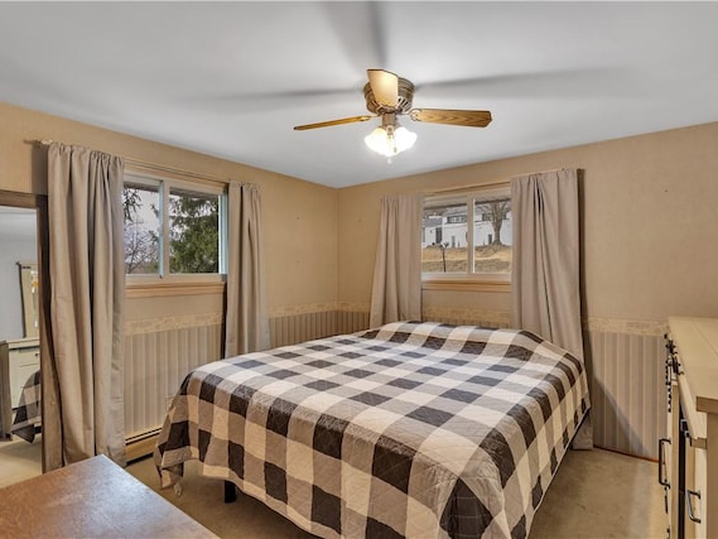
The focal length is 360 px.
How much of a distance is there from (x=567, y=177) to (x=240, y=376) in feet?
8.91

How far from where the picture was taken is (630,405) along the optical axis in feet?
8.33

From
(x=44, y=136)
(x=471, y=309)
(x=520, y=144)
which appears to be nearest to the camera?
(x=44, y=136)

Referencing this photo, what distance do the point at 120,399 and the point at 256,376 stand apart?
3.98 ft

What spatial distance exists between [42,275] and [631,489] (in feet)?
12.7

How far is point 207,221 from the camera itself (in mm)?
3285

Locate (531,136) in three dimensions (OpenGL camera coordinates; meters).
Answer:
(1.28, 0.97, -2.61)

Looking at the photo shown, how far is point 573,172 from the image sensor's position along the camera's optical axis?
2714mm

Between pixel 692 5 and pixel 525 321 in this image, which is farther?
pixel 525 321

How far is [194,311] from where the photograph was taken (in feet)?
10.1

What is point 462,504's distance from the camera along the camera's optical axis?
3.84 feet

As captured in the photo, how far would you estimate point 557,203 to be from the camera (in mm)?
2780

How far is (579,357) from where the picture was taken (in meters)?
2.65

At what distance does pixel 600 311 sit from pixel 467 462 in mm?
2099

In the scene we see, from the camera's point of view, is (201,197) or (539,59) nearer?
(539,59)

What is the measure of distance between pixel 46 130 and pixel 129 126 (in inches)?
17.5

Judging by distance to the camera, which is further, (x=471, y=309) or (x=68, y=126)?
(x=471, y=309)

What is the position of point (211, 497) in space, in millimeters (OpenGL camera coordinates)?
(-871, -1358, -2202)

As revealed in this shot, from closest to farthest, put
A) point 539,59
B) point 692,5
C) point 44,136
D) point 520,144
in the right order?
point 692,5 < point 539,59 < point 44,136 < point 520,144

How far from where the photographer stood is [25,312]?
2312mm

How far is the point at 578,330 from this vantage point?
2676mm

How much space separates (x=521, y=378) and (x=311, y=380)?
1.21 m

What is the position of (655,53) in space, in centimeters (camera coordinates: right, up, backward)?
(133, 97, -156)
